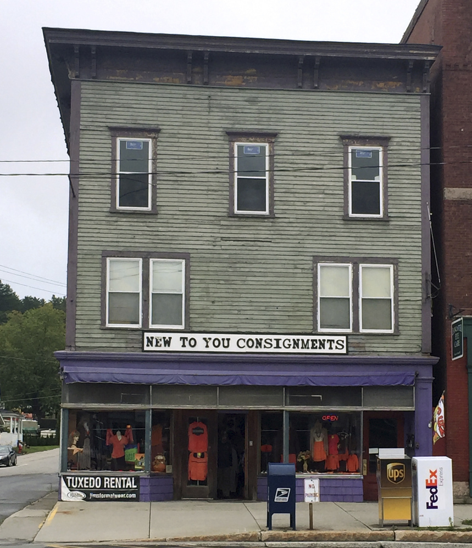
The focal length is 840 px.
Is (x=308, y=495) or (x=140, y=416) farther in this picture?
(x=140, y=416)

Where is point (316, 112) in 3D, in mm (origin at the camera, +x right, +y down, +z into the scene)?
(2149, -4327, 22469)

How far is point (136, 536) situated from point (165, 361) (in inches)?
239

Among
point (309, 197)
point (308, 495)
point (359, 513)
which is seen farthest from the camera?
point (309, 197)

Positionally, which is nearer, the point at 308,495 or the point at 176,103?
the point at 308,495

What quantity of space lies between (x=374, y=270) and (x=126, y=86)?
8137 millimetres

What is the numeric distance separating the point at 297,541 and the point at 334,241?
29.5 ft

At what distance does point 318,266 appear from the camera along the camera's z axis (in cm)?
2195

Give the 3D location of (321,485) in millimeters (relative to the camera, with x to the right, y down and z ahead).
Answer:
(2166, 5361, 21203)

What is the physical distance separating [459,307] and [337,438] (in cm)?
464

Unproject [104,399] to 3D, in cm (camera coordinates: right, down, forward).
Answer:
(-328, 312, 2088)

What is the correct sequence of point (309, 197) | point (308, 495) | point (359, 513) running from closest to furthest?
point (308, 495), point (359, 513), point (309, 197)

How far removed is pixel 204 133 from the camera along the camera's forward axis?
22.1m

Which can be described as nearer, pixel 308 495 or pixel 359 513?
pixel 308 495

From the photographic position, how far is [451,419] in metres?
21.4

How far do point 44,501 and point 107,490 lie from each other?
2582 millimetres

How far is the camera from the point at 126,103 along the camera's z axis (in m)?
22.1

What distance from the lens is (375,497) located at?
2197 centimetres

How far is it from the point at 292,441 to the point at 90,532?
22.9 ft

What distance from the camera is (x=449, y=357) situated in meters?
21.6

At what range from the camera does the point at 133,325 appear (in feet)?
69.8

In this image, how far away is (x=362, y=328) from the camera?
21766 mm

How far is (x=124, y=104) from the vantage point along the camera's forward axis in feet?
72.3
